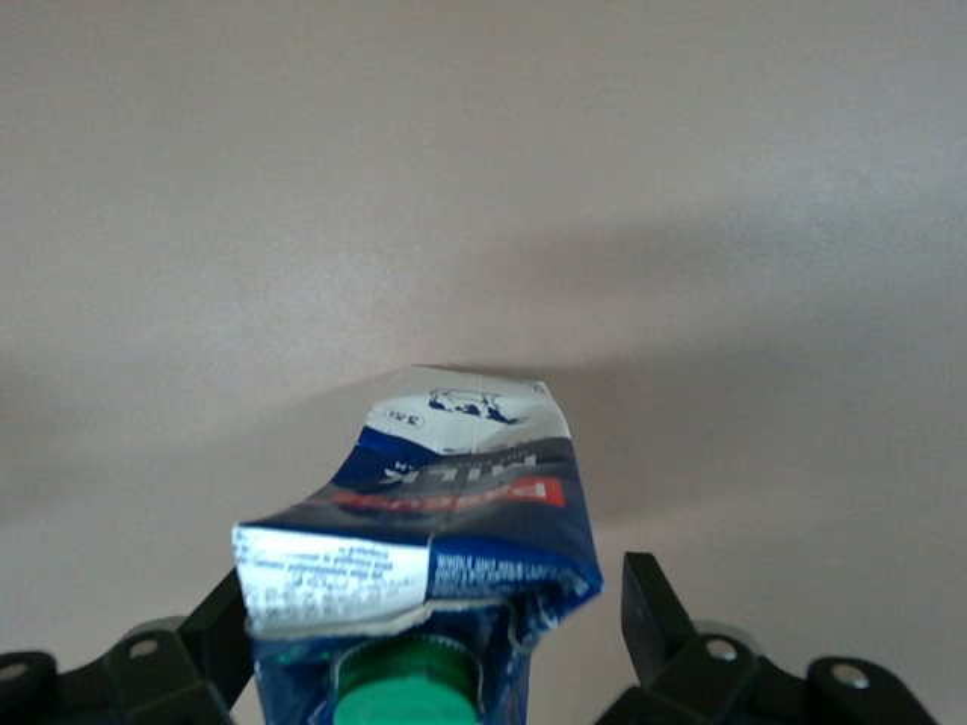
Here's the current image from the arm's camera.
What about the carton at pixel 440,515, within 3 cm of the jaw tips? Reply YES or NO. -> NO
